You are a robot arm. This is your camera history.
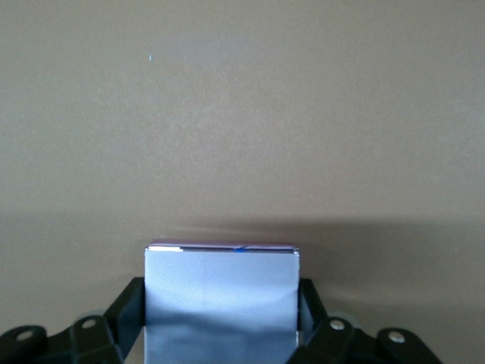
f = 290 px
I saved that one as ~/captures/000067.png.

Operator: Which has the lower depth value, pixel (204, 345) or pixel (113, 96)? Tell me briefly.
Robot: It looks like pixel (204, 345) is nearer.
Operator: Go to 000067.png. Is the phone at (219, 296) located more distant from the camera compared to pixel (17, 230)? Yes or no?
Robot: No.
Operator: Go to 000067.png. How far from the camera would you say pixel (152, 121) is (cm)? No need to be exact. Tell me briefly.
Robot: 16 centimeters from the camera.
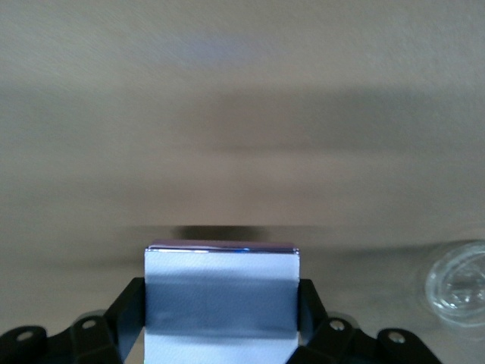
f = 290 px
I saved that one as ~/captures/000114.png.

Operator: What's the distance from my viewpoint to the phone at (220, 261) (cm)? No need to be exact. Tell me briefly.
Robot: It's about 14 centimeters away.
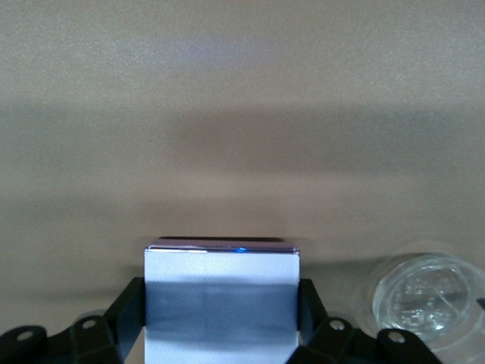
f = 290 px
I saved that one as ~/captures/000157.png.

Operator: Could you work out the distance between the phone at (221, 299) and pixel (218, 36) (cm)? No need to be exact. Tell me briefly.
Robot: Roughly 12 centimeters in a straight line.
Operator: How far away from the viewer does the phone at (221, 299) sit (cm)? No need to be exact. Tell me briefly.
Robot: It's about 14 centimeters away.
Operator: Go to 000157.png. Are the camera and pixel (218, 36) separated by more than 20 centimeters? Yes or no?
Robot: No.
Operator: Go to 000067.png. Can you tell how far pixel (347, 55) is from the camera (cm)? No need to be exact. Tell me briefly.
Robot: I'd estimate 15 centimeters.
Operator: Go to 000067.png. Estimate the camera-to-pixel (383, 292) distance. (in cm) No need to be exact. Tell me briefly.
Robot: Around 15 centimeters.
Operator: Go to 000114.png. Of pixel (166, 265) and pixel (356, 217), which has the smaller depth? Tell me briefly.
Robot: Pixel (166, 265) is closer.
